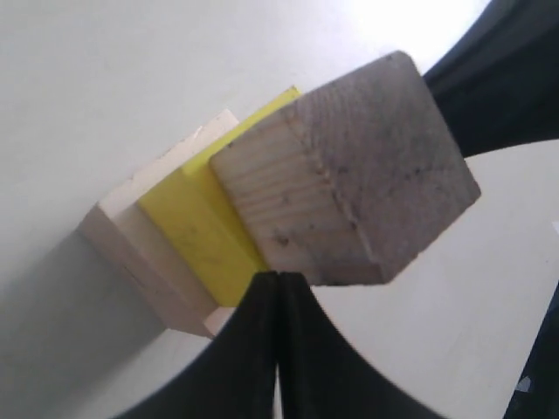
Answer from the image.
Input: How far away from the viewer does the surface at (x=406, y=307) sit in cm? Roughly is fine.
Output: 35
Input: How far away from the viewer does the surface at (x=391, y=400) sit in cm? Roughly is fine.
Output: 6
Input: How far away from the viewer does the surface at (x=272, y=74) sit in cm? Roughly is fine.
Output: 33
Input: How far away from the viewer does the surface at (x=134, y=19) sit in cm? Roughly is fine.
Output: 28
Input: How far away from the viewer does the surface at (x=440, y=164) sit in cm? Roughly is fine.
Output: 12
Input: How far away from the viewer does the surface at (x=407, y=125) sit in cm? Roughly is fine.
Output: 12
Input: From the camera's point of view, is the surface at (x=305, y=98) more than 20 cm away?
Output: No
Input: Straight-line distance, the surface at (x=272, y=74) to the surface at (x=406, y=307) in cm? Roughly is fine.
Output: 21
